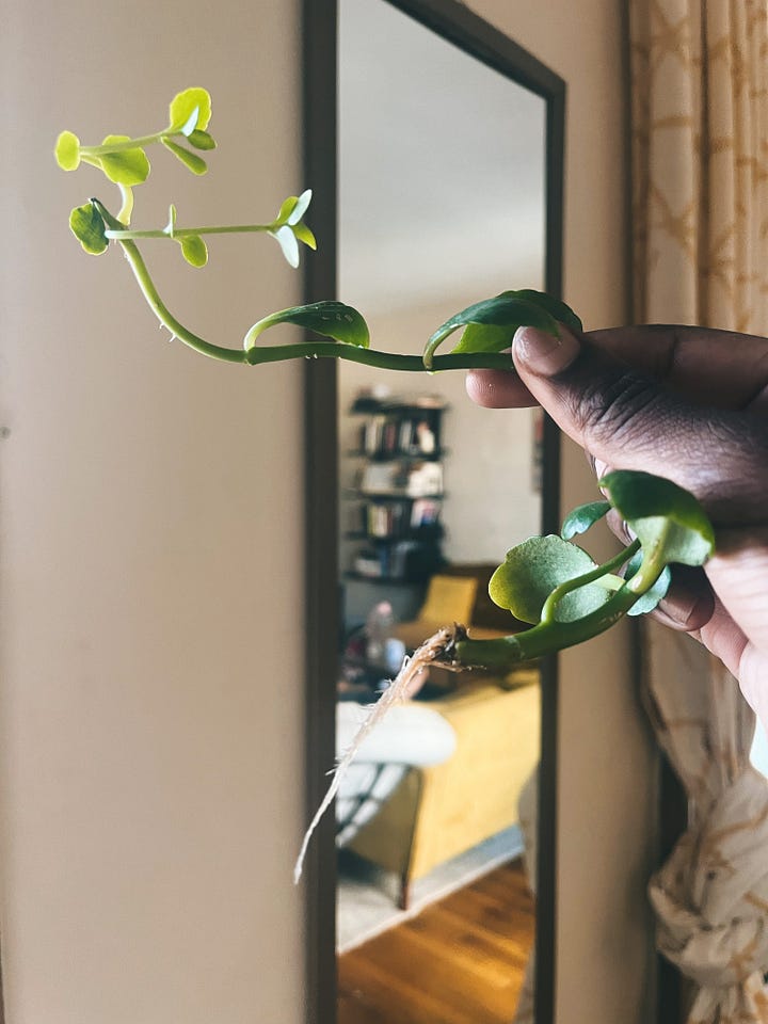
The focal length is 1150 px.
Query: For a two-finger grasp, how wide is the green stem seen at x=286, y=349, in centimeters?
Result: 0.4cm
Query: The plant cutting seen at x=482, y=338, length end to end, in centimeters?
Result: 18.7cm
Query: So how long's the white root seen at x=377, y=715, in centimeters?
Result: 6.3cm
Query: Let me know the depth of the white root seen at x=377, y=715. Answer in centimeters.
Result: 24.7cm
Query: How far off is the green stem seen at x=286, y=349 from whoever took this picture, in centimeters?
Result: 29.5cm
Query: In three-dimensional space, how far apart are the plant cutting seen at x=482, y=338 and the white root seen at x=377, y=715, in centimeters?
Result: 11.1cm
